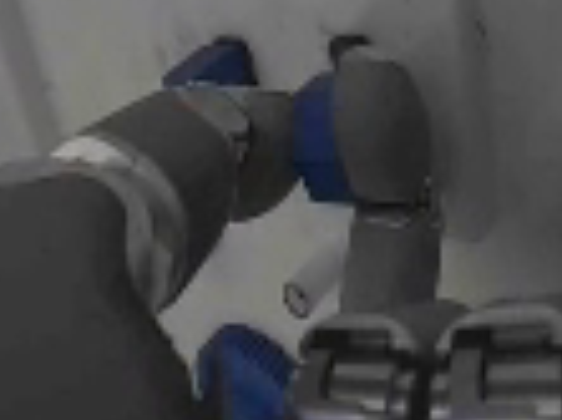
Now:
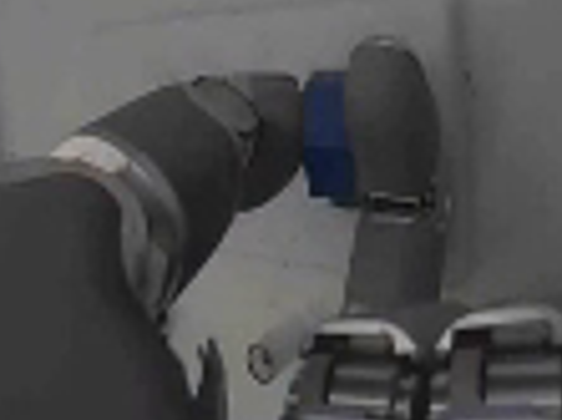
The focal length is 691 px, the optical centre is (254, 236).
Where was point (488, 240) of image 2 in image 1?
[505, 194]
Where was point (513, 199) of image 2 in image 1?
[537, 152]
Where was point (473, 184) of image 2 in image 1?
[495, 135]
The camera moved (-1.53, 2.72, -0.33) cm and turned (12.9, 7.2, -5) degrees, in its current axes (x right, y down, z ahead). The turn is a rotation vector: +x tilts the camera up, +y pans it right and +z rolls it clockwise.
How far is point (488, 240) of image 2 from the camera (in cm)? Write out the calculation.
Match in image 1: (505, 194)
Lens distortion: too large to triangulate
Depth by eye ≈ 14.5 cm
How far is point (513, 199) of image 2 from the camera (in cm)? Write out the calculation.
Match in image 1: (537, 152)
Lens distortion: too large to triangulate
Depth by eye ≈ 14.0 cm
